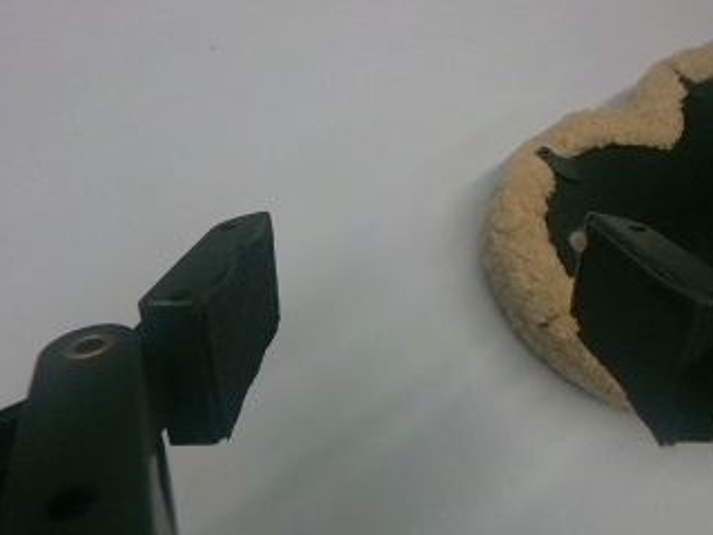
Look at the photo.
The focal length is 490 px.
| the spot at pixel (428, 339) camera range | 18.2 cm. |
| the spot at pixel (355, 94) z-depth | 25.0 cm. |
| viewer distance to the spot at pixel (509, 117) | 24.4 cm. |
